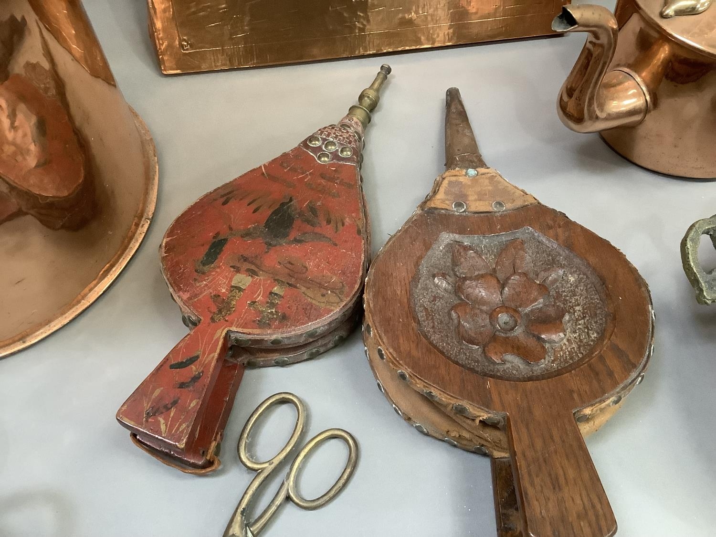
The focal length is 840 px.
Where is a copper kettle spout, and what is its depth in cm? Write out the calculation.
Position in the image: (595, 78)
Endpoints: (582, 5), (609, 127)
Span in the image = √((609 - 582)² + (127 - 5)²) = 125 px
Physical span ≈ 9.6 cm
Distance from the camera = focal length × physical span / span in the image = 840 × 9.6 / 125 = 64.5 cm
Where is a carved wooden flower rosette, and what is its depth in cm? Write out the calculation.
Position in the image: (509, 303)
Endpoints: (412, 286), (606, 319)
Span in the image = √((606 - 412)² + (319 - 286)²) = 197 px
Physical span ≈ 14.3 cm
Distance from the camera = focal length × physical span / span in the image = 840 × 14.3 / 197 = 61.0 cm
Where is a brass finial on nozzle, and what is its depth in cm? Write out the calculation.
Position in the image: (369, 97)
Endpoints: (357, 119), (387, 64)
Span in the image = √((387 - 357)² + (119 - 64)²) = 63 px
Physical span ≈ 5.8 cm
Distance from the camera = focal length × physical span / span in the image = 840 × 5.8 / 63 = 77.3 cm
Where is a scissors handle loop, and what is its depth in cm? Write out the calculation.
Position in the image: (341, 479)
Endpoints: (296, 504), (349, 432)
Span in the image = √((349 - 296)² + (504 - 432)²) = 89 px
Physical span ≈ 6.2 cm
Distance from the camera = focal length × physical span / span in the image = 840 × 6.2 / 89 = 58.5 cm
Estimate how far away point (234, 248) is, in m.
0.642
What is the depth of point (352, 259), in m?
0.637
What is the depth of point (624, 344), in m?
0.571
